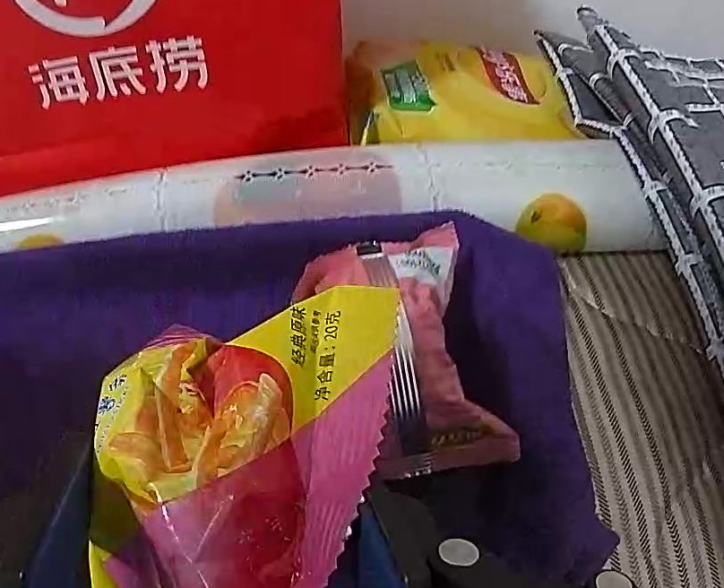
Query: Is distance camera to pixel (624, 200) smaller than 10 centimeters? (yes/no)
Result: No.
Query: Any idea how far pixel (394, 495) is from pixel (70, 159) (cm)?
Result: 26.1
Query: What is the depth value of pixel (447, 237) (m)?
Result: 0.206
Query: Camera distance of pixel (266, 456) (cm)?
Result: 9.8
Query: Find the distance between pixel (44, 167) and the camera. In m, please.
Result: 0.267
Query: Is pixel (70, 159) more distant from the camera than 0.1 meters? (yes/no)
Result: Yes.
